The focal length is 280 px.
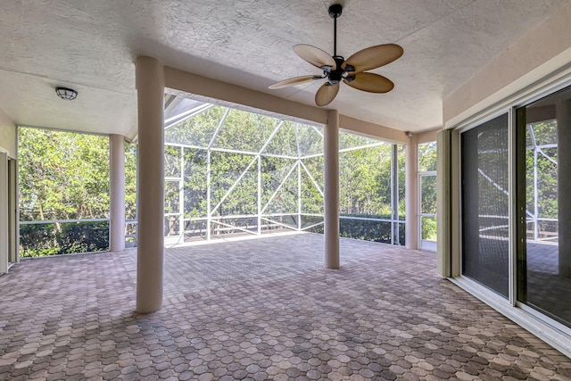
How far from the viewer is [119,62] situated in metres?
3.19

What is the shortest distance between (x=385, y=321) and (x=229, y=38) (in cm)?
322

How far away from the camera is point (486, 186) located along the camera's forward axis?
11.7 feet

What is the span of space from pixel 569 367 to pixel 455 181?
264cm

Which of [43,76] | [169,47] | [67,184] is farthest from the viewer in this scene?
[67,184]

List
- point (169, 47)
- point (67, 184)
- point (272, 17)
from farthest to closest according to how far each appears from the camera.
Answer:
point (67, 184), point (169, 47), point (272, 17)

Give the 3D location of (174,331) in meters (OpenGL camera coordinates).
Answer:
(-1.07, -1.35, -2.69)

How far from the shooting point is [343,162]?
30.4 ft

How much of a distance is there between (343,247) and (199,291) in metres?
4.11

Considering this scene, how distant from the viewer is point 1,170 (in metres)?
4.73

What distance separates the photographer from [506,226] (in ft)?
10.4

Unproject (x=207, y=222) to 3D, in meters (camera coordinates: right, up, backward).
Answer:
(-2.29, -0.94, -8.20)

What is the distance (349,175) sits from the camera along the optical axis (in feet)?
30.1

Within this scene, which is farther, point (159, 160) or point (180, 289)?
point (180, 289)

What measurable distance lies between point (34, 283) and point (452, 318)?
18.4 feet

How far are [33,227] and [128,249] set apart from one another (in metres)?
1.92

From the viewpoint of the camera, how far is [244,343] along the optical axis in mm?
2469

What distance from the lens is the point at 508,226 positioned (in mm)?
3141

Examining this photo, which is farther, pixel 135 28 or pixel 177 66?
pixel 177 66

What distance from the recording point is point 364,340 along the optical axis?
8.19 ft

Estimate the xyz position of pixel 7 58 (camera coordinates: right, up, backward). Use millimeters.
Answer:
(-2967, 1410, -2986)

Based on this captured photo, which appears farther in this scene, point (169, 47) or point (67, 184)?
point (67, 184)

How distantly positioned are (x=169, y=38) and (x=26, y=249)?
20.2 feet
